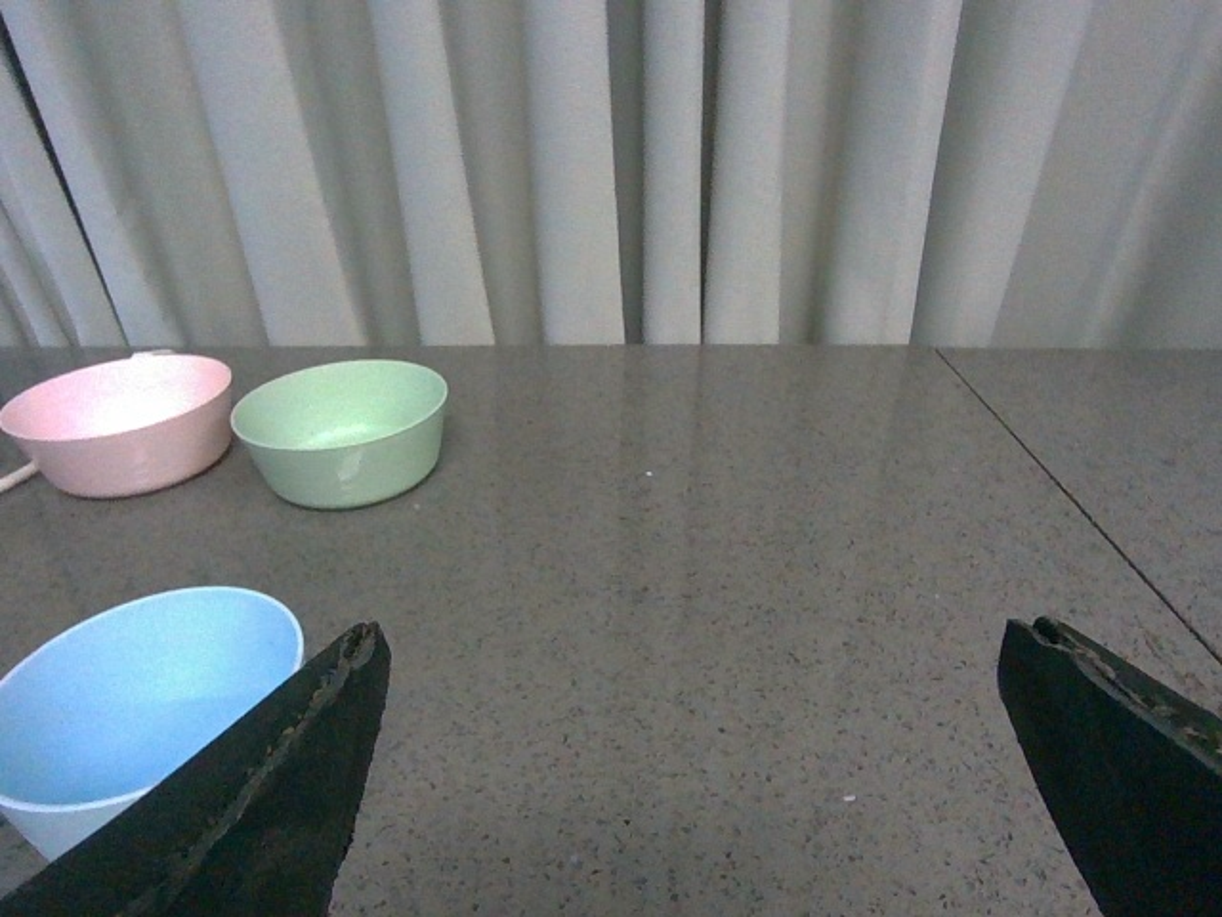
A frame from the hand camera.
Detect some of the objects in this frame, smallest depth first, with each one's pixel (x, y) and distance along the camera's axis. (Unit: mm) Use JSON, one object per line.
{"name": "light blue bowl", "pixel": [117, 702], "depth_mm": 231}
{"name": "light green bowl", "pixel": [363, 432], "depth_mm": 485}
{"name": "pink bowl", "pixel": [138, 425], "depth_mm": 487}

